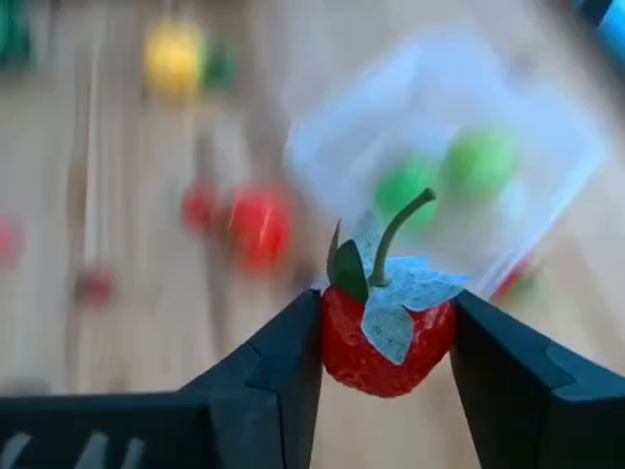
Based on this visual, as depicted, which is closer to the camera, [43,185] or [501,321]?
[501,321]

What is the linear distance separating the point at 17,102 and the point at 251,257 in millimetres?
288

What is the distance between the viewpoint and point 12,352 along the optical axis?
0.301 metres

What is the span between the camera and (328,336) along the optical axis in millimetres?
89

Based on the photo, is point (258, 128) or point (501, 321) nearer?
point (501, 321)

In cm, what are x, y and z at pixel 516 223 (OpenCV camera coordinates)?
(16.7, -0.9, 33.1)

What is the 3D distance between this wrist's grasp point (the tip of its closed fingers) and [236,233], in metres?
0.195

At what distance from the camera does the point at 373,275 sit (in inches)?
3.48

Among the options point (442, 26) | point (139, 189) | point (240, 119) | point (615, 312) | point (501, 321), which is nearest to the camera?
point (501, 321)

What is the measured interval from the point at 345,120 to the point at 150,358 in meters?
0.251

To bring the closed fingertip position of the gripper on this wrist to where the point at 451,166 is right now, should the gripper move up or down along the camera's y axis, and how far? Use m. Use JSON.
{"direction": "up", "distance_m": 0.074}

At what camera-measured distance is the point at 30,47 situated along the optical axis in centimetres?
41.7

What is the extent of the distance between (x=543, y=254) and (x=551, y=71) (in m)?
0.213

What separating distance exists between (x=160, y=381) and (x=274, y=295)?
0.305 ft

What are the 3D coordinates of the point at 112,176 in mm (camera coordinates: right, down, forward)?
(-165, -48, 365)

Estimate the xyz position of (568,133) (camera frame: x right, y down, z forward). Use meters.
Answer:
(0.238, -0.094, 0.371)

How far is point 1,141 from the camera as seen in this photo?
38.6 cm

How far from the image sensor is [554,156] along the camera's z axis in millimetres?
359

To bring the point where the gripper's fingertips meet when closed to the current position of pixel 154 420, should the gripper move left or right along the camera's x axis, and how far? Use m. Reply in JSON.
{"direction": "left", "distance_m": 0.033}

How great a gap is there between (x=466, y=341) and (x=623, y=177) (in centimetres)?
36.5

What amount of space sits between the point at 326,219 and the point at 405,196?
7.3 centimetres

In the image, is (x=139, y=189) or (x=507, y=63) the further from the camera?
(x=507, y=63)

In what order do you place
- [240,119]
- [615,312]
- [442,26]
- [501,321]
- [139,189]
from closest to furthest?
[501,321]
[615,312]
[139,189]
[240,119]
[442,26]

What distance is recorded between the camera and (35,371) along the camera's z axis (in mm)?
294

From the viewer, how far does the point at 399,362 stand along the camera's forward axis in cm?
8.5

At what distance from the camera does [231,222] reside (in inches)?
12.21

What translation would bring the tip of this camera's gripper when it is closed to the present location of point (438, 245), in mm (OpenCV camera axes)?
(79, -10, 219)
